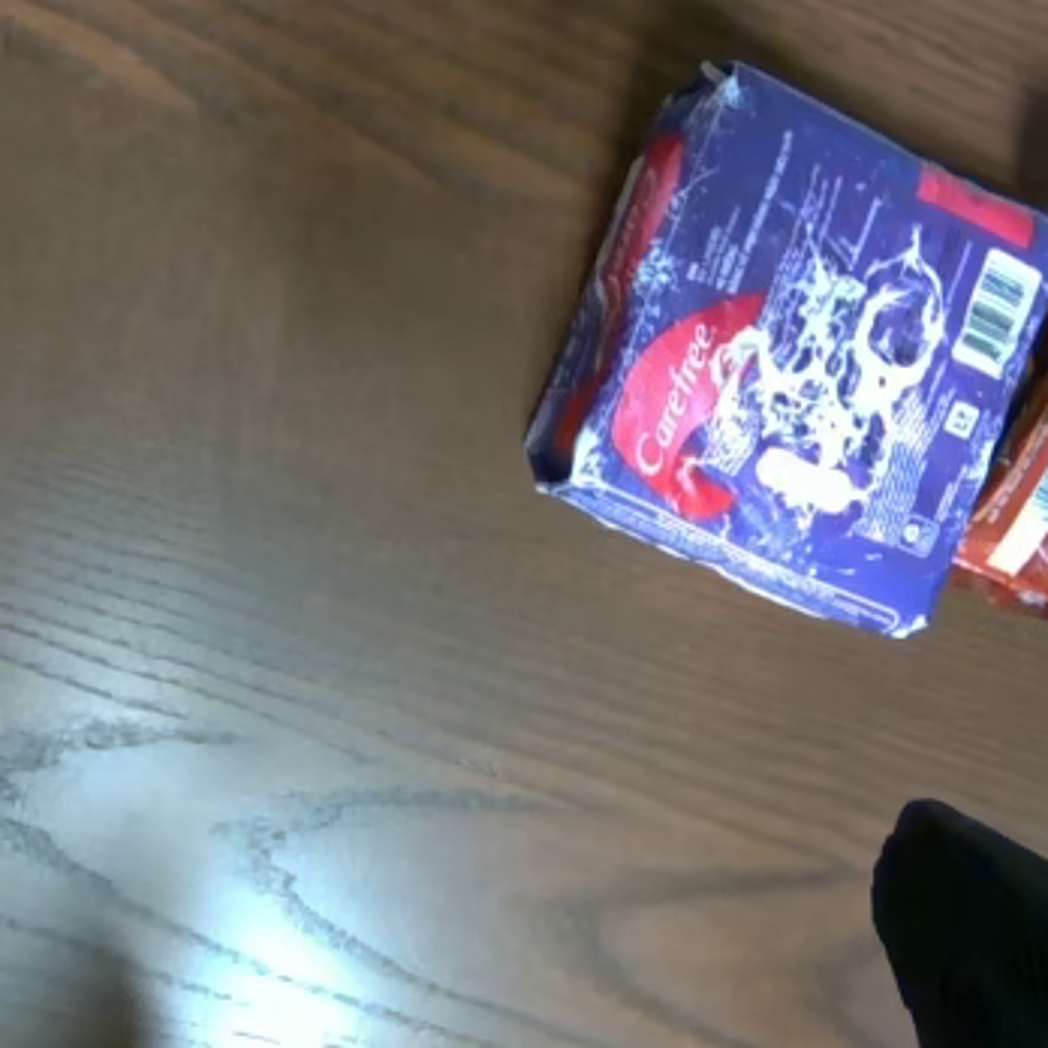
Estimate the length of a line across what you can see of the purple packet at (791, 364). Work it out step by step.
Physical size ≈ 12.4 cm
Edges: (710, 567), (882, 140)
Size in the image = √((882 - 710)² + (567 - 140)²) = 460 px
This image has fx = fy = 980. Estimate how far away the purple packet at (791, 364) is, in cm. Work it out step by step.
Distance = focal length × physical size / size in the image = 980 × 12.4 / 460 = 26.4 cm
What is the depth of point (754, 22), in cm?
30.6
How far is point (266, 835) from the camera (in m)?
0.32
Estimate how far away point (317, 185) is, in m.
0.30
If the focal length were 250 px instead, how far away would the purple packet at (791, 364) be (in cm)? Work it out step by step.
Distance = focal length × physical size / size in the image = 250 × 12.4 / 460 = 6.7 cm
